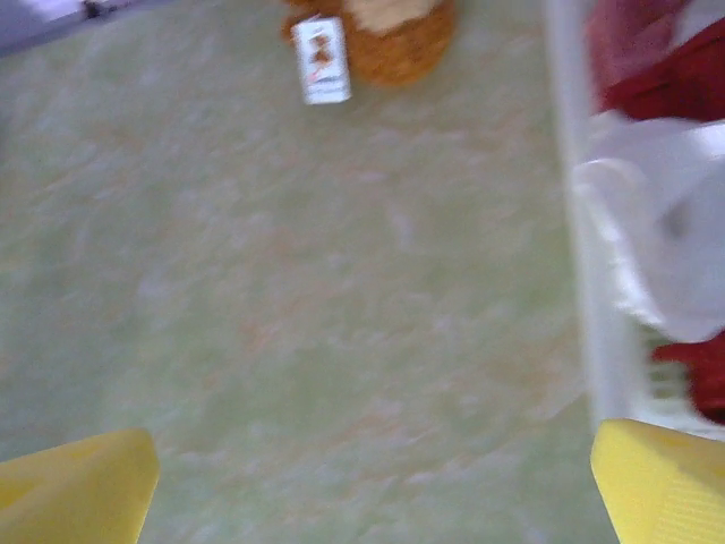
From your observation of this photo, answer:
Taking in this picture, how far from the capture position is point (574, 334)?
0.913 feet

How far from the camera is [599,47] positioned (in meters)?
0.272

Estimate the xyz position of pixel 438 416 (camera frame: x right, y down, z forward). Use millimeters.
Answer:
(49, 95, 292)

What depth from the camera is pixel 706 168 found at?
175 millimetres

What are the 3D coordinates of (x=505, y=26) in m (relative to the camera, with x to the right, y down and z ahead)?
(0.108, -0.190, 0.338)

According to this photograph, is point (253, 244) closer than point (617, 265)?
No

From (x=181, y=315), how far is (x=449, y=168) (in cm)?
24.7

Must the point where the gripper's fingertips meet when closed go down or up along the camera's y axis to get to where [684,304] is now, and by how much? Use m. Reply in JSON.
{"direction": "up", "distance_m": 0.023}

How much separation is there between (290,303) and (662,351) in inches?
9.64

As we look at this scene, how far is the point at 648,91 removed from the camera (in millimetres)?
227

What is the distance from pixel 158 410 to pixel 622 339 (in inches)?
13.54

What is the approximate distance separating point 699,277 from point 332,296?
22.4 cm

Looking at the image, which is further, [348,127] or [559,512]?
[348,127]

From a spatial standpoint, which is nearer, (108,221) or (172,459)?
(172,459)

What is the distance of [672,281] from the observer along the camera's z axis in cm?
18.6

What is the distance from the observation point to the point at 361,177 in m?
0.347

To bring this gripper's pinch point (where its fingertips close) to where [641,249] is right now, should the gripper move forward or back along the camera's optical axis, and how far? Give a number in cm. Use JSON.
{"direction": "forward", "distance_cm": 8.5}

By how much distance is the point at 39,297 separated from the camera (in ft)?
1.384

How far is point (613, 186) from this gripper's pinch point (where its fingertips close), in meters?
0.156

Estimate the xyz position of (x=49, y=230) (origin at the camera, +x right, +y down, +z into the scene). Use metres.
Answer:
(-0.317, -0.042, 0.437)

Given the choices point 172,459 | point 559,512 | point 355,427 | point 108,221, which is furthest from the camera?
point 108,221

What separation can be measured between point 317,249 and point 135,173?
212mm

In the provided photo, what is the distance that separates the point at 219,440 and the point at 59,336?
7.77 inches

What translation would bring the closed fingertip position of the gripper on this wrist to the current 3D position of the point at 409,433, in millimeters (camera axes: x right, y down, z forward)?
(28, 71, 202)

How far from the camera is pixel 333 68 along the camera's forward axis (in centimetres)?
31.8

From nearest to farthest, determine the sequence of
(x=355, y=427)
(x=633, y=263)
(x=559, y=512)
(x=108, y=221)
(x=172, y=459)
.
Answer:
(x=633, y=263)
(x=559, y=512)
(x=355, y=427)
(x=172, y=459)
(x=108, y=221)

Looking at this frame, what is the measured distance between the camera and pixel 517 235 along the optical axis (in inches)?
11.90
